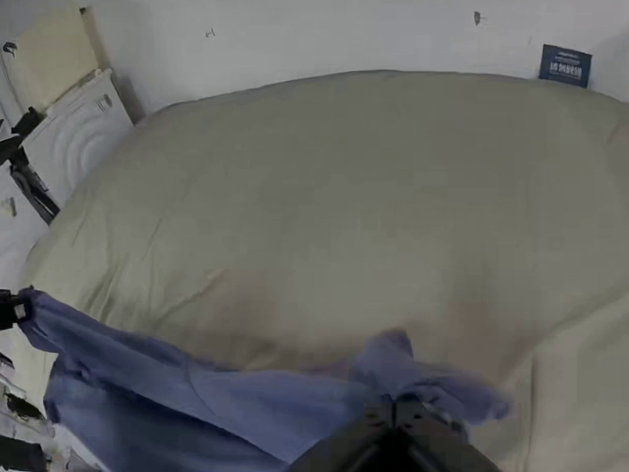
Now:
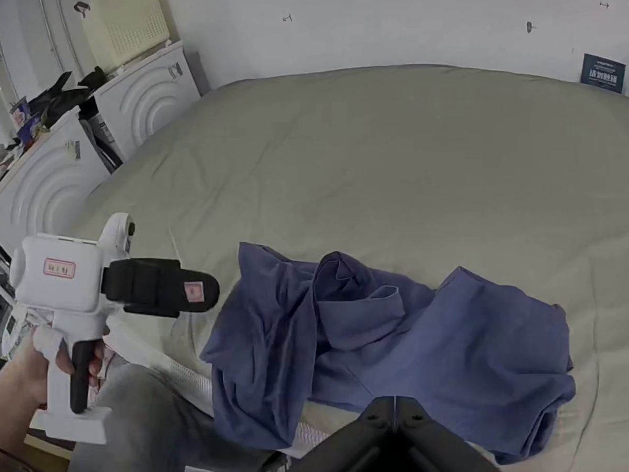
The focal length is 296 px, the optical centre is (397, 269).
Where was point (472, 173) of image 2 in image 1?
[385, 237]
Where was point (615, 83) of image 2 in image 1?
[579, 77]
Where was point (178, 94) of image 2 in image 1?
[109, 128]
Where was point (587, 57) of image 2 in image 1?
[547, 48]
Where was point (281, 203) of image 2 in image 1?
[172, 293]
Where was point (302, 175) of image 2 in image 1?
[194, 251]
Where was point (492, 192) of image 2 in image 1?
[409, 268]
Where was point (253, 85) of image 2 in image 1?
[180, 112]
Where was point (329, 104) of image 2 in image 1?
[242, 137]
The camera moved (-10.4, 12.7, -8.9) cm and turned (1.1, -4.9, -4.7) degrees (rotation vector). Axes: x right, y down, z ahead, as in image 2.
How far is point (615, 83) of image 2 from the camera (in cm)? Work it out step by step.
Same point in image 1: (579, 77)
Lens distortion: too large to triangulate
Estimated depth ≈ 78.2 cm
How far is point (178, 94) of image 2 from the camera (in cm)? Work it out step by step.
Same point in image 1: (109, 128)
Lens distortion: too large to triangulate
Estimated depth ≈ 102.9 cm
